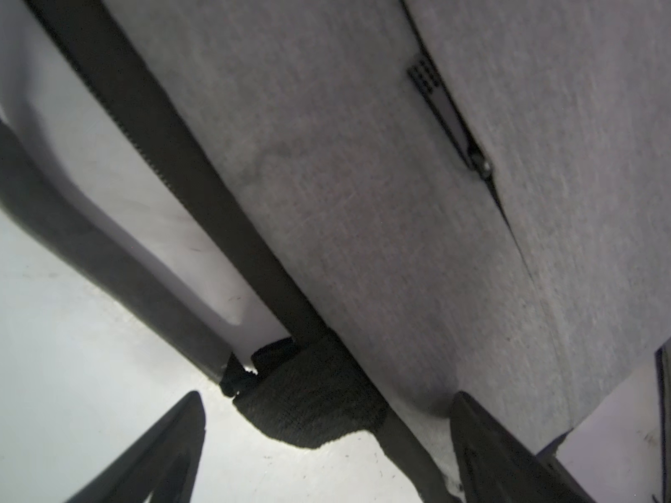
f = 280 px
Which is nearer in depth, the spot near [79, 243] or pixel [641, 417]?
Looks like the spot near [79, 243].
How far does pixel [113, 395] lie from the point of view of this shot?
About 115 mm.
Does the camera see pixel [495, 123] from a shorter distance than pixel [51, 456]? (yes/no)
Yes
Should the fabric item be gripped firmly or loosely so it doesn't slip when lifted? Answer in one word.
Firmly
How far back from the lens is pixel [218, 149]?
Around 76 mm.
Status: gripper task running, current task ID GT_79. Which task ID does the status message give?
The task ID is GT_79.
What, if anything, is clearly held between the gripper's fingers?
Nothing clearly held
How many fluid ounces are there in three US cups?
There are 24 US fluid ounces in three US cups.
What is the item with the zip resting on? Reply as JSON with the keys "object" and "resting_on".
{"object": "grey fabric bag", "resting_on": "white surface"}
